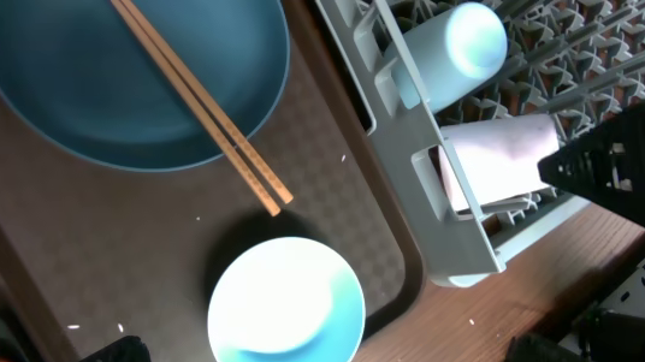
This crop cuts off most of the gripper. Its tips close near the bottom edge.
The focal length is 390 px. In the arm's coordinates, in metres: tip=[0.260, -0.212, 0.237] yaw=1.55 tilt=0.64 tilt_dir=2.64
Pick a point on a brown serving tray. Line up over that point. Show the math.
Brown serving tray: pixel (111, 242)
Where the gripper would land: (231, 287)
Gap right in the image ~ -0.089 m
Gap up in the image ~ 0.033 m
Image right, in the arm's axes = (cos(yaw), sin(yaw)) = (cos(1.55), sin(1.55)) = (0.021, 1.000)
Image up, in the arm's axes = (-sin(yaw), cos(yaw)) = (-1.000, 0.021)
Move = gap right * image right + gap up * image up = -0.089 * (0.021, 1.000) + 0.033 * (-1.000, 0.021) = (-0.035, -0.088) m
Target = tip + move = (0.260, -0.212) + (-0.035, -0.088) = (0.225, -0.300) m
Length of the move = sqrt((-0.035)**2 + (-0.088)**2) = 0.095 m
Lined up already (within 0.02 m)? 0.095 >= 0.02, so no
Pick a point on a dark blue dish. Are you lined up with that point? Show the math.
Dark blue dish: pixel (76, 76)
Where the gripper would land: (231, 287)
Gap right in the image ~ -0.120 m
Gap up in the image ~ 0.160 m
Image right, in the arm's axes = (cos(yaw), sin(yaw)) = (cos(1.55), sin(1.55)) = (0.021, 1.000)
Image up, in the arm's axes = (-sin(yaw), cos(yaw)) = (-1.000, 0.021)
Move = gap right * image right + gap up * image up = -0.120 * (0.021, 1.000) + 0.160 * (-1.000, 0.021) = (-0.163, -0.117) m
Target = tip + move = (0.260, -0.212) + (-0.163, -0.117) = (0.097, -0.329) m
Length of the move = sqrt((-0.163)**2 + (-0.117)**2) = 0.201 m
Lined up (within 0.02 m)? 0.201 >= 0.02, so no
